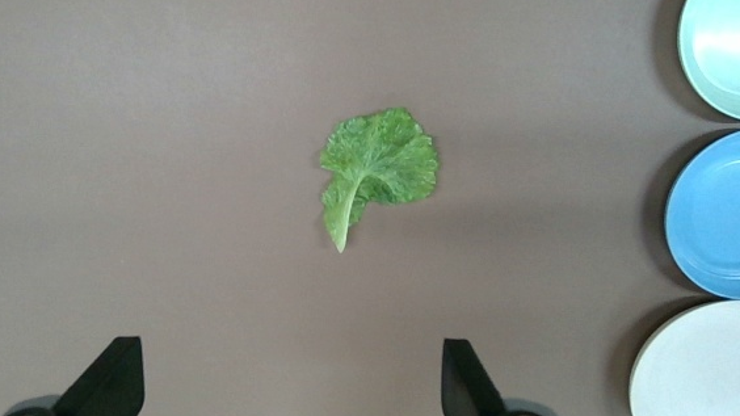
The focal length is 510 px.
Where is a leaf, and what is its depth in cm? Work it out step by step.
Location: (379, 156)
Edges: (321, 199), (424, 134)
Span in pixels = √((424 - 321)² + (199 - 134)²) = 122 px
Physical span ≈ 14.0 cm
Depth = focal length × physical span / span in pixels = 510 × 14.0 / 122 = 58.5 cm
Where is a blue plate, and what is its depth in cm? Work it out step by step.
Location: (703, 204)
Edges: (702, 150), (702, 288)
Span in pixels = 288 - 150 = 138 px
Physical span ≈ 15.9 cm
Depth = focal length × physical span / span in pixels = 510 × 15.9 / 138 = 58.8 cm
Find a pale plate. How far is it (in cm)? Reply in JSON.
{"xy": [685, 373], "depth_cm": 61.0}
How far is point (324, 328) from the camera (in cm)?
62.6
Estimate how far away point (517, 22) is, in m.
0.563
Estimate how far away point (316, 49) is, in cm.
57.4
